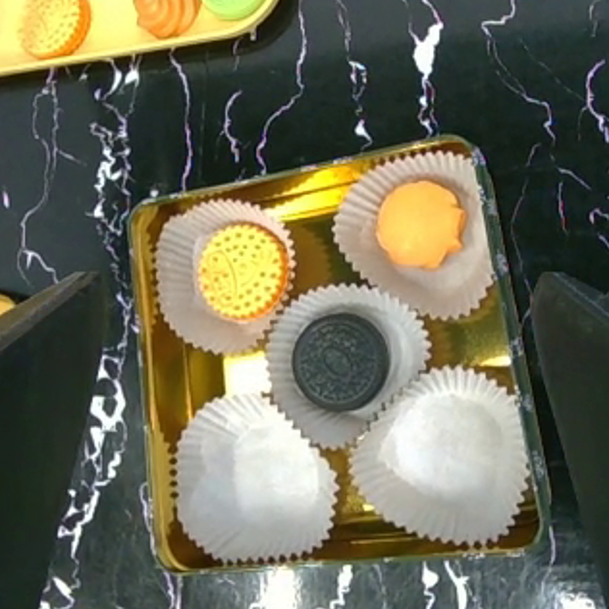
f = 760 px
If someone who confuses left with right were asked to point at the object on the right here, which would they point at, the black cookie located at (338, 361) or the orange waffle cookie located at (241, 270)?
the orange waffle cookie
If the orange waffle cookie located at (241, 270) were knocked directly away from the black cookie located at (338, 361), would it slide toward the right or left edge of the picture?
left
